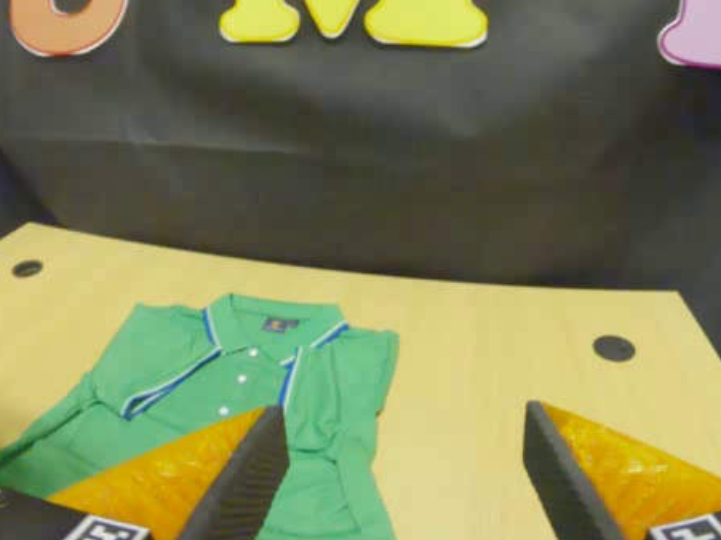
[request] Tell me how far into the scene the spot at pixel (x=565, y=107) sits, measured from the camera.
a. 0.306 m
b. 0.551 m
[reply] b
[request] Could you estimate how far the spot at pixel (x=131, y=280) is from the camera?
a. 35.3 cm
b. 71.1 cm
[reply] b
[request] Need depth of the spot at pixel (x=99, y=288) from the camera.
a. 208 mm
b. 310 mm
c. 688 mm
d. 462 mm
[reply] c
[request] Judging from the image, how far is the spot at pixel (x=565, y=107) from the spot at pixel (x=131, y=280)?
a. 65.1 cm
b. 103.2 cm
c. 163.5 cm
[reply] a
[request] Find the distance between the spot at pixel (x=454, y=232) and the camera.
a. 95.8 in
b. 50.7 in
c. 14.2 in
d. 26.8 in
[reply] d
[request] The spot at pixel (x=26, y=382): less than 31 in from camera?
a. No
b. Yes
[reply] b
